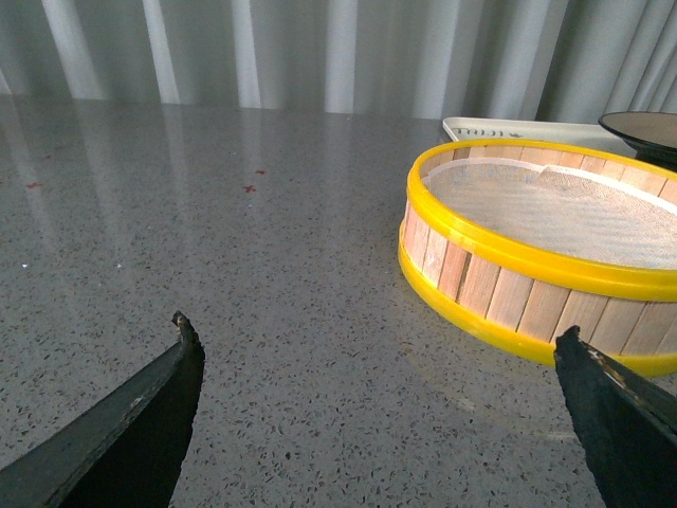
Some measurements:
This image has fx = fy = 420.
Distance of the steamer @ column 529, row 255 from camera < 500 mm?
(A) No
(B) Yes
(B)
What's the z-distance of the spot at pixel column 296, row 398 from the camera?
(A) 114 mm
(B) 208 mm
(B)
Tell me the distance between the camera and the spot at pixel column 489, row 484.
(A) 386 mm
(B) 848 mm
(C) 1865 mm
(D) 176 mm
(D)
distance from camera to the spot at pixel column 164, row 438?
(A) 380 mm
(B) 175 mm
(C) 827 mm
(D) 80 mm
(D)
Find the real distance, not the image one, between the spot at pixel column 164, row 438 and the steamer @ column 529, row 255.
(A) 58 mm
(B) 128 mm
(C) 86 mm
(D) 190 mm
(D)
